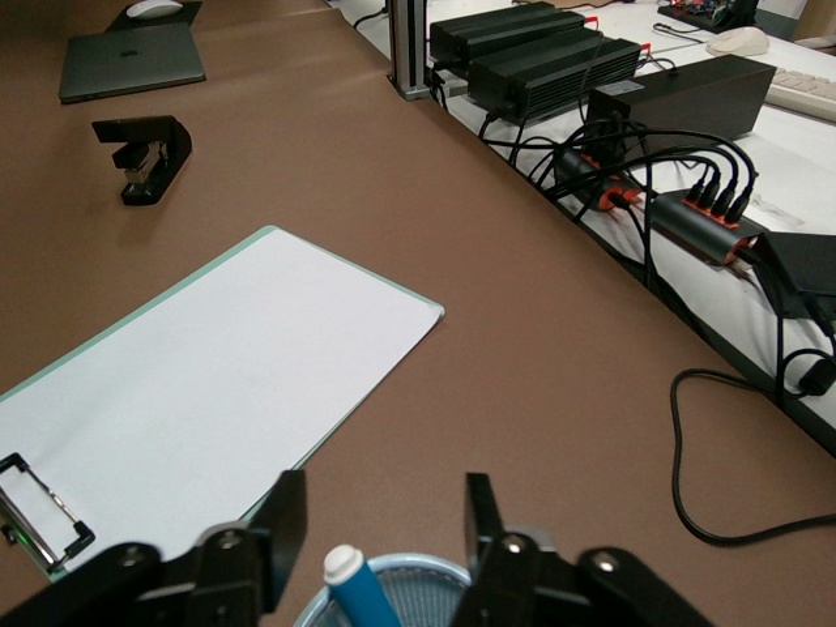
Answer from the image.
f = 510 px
Q1. how far to the marker from gripper tips in each direction
Use centimeters.
A1. left by 1.0 centimetres; down by 2.8 centimetres; back by 0.6 centimetres

